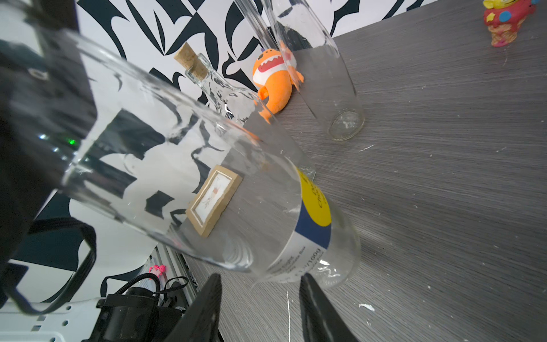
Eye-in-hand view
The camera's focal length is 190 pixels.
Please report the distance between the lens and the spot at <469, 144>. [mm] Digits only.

230

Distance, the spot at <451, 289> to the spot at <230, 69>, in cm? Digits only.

70.4

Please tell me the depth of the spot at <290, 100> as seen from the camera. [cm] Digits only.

53.8

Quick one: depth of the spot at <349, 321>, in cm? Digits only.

22.0

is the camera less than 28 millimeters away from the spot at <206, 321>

No.

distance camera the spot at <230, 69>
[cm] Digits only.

65.3

